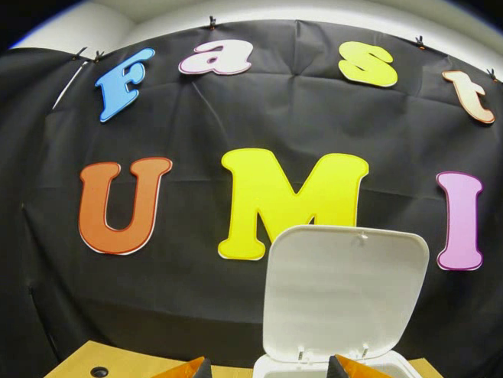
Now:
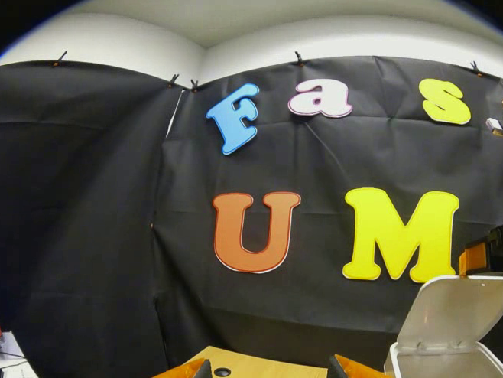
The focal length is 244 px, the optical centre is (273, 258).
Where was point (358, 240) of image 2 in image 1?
[236, 211]
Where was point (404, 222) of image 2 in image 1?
[295, 189]
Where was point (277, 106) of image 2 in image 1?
[169, 68]
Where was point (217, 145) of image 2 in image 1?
[97, 113]
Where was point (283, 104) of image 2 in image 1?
[175, 65]
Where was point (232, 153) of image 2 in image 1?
[108, 120]
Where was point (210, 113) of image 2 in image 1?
[100, 81]
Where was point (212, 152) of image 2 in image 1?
[91, 121]
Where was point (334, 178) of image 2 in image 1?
[212, 139]
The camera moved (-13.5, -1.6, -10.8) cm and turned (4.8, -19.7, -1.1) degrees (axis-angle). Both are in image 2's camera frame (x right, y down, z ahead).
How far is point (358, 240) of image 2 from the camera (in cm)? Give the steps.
Same point in image 1: (236, 211)
Lens distortion: too large to triangulate
Depth by eye ≈ 66.6 cm
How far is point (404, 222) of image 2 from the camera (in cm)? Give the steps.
Same point in image 1: (295, 189)
Lens distortion: too large to triangulate
Depth by eye ≈ 62.3 cm
